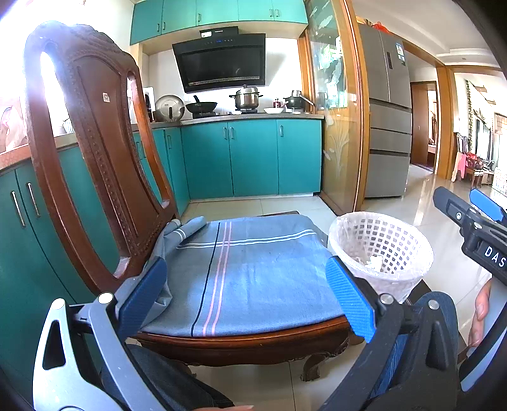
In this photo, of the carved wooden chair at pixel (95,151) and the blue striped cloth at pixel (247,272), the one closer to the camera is the carved wooden chair.
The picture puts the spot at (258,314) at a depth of 1ft.
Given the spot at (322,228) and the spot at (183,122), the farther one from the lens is the spot at (183,122).
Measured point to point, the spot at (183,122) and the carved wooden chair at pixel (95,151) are 5ft apart.
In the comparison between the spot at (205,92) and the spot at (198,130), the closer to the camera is the spot at (198,130).
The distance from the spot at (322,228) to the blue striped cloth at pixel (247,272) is 4ft.
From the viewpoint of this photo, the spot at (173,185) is 5ft away.
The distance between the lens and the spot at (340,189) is 5ft.
